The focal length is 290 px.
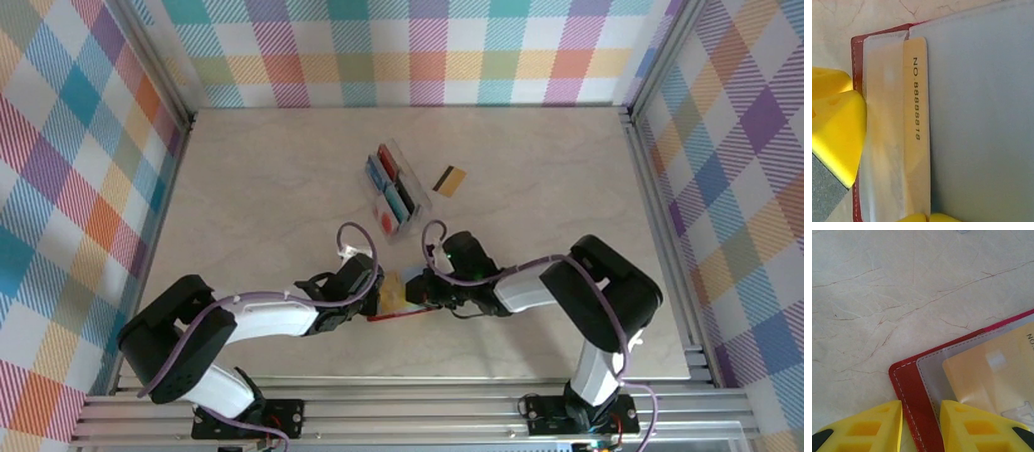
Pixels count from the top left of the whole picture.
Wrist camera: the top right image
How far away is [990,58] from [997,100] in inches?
0.43

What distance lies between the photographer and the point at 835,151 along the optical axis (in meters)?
0.115

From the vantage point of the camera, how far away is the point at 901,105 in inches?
4.21

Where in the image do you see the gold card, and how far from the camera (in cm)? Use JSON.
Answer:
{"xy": [917, 112], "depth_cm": 9.7}

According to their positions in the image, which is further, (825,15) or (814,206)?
(825,15)

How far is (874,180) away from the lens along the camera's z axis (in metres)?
0.132

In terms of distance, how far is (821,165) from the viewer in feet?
0.371

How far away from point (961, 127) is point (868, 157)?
6.7 cm

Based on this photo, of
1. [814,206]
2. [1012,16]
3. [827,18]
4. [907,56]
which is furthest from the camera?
[827,18]

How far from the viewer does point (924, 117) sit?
0.308ft

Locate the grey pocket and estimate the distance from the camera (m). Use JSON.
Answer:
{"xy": [1000, 106], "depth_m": 0.073}

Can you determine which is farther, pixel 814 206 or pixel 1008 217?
pixel 814 206

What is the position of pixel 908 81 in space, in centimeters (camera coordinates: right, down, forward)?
(-0.5, -1.0, 9.9)

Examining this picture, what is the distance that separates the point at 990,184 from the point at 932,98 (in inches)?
1.24

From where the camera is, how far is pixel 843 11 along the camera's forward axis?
0.538ft

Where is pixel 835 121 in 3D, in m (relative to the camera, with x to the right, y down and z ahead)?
(-0.035, 0.004, 0.116)

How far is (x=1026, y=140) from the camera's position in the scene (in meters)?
0.069

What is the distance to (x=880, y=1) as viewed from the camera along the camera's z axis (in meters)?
0.131

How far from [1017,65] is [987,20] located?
0.015m
